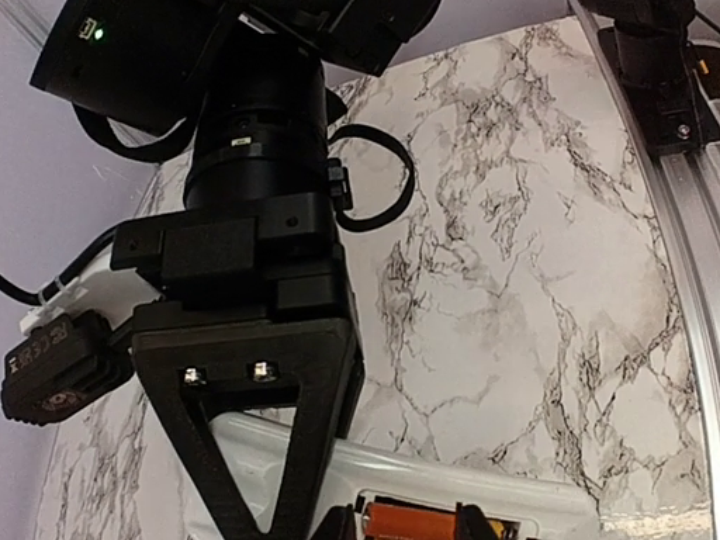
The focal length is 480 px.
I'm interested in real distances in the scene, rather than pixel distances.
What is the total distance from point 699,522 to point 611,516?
0.174 feet

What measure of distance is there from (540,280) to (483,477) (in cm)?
21.9

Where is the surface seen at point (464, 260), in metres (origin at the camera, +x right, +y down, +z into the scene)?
(0.082, -0.007, 0.365)

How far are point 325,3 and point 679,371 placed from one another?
274 mm

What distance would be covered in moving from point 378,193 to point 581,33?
0.301 m

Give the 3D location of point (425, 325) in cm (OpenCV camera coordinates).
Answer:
(4.9, 4.2, 35.2)

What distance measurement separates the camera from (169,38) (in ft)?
0.437

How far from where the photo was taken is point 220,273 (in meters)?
0.117

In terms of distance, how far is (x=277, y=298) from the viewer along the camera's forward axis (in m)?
0.125

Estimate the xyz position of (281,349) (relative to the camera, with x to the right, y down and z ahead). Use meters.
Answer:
(-0.021, 0.021, 0.126)

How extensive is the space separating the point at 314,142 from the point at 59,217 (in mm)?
653

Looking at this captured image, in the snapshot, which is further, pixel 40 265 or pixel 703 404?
pixel 40 265

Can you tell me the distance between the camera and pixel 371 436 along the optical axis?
323 millimetres

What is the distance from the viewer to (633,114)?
1.168 feet

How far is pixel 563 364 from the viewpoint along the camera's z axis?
0.924ft

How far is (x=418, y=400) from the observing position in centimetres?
32.1

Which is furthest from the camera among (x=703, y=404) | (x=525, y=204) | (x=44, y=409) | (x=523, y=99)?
(x=523, y=99)

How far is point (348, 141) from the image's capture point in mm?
532

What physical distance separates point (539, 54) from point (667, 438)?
0.414 m

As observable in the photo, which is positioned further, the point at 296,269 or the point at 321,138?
the point at 321,138

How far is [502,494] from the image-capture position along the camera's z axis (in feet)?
0.419

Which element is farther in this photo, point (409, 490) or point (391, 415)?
point (391, 415)

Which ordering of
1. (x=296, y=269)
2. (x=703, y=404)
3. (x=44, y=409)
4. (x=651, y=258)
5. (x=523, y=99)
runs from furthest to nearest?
1. (x=523, y=99)
2. (x=651, y=258)
3. (x=703, y=404)
4. (x=44, y=409)
5. (x=296, y=269)
